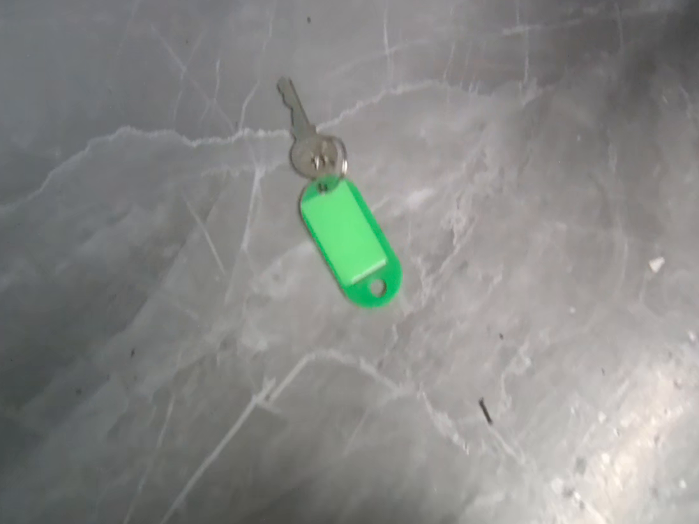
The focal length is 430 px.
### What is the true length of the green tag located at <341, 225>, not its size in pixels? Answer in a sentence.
In the real world, the longest dimension of the green tag located at <341, 225> is about 1.9in.

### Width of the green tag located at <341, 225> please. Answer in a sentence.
To grasp the green tag located at <341, 225>, the gripper must open about 0.9in.

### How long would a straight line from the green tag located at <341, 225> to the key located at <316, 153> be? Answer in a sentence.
A string stretched from the green tag located at <341, 225> to the key located at <316, 153> would measure 1.1in.

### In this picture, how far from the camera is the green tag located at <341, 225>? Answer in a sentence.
The green tag located at <341, 225> appears at a camera distance of 6.0in.

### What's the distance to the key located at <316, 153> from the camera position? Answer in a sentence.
In this image, the depth of the key located at <316, 153> is roughly 6.2in.

